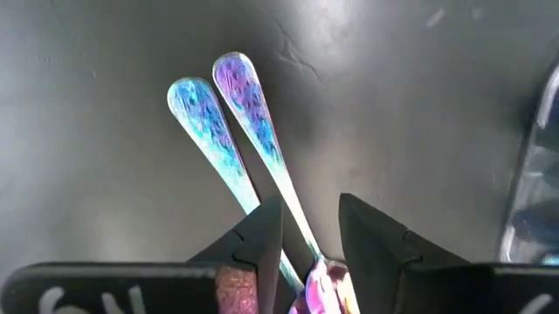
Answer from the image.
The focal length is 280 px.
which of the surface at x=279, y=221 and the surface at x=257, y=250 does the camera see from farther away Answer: the surface at x=279, y=221
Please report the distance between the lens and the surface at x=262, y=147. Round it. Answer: 0.13 m
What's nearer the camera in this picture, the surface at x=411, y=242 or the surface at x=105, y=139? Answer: the surface at x=411, y=242
